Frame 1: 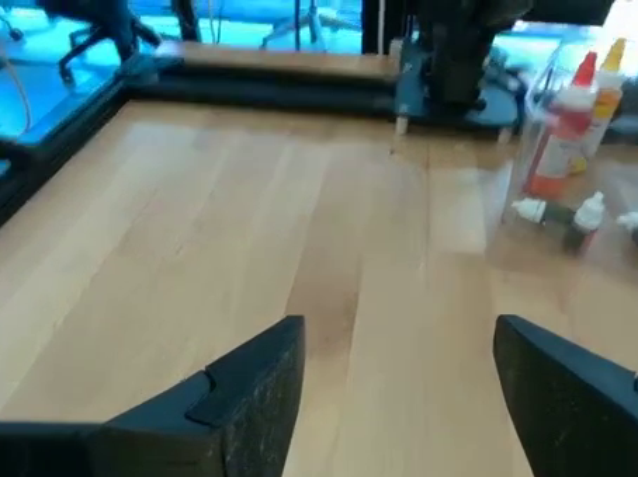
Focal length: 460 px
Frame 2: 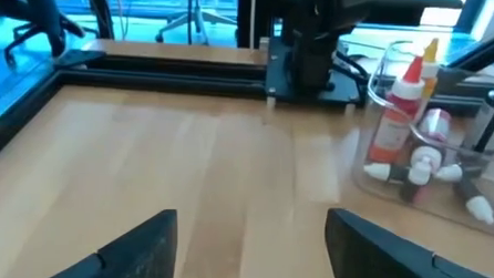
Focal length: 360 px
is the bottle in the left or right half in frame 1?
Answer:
Right
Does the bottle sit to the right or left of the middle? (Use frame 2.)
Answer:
Right
